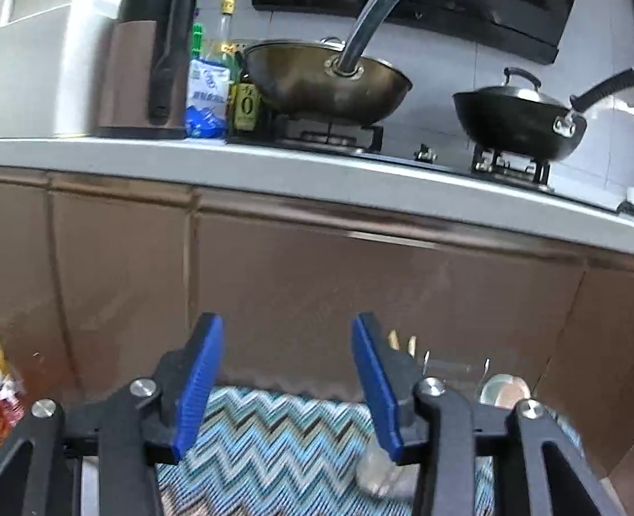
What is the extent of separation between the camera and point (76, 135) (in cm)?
41.8

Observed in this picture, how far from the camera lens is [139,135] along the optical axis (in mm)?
426

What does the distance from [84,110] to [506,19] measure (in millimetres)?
1019

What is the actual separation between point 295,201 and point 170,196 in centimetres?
15.9

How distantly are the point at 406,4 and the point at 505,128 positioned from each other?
0.448 meters

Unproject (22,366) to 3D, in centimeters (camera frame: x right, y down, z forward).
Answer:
(-66.4, 27.1, 55.9)

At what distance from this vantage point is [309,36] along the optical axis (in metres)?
0.823

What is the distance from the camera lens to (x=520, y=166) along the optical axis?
26.52 inches

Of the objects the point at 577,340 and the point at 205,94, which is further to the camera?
the point at 205,94

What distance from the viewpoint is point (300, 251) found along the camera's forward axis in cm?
41.9

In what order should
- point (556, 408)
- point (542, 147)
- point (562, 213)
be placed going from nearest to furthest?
point (562, 213), point (556, 408), point (542, 147)

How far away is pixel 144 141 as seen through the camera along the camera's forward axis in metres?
0.400

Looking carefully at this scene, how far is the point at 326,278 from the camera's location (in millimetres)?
430

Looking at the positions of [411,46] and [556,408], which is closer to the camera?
[556,408]

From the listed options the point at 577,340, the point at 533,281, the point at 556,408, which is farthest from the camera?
the point at 556,408

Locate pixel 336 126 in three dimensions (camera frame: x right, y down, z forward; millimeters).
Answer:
(44, -271, 684)

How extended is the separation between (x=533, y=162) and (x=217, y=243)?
638mm

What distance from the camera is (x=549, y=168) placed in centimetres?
67.1

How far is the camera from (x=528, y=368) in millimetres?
474

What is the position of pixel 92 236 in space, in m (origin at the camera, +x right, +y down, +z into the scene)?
(-0.327, -0.025, 0.432)

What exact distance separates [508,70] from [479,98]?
14.4 centimetres

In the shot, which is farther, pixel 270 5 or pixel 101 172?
pixel 270 5

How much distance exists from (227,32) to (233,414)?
74.2 centimetres
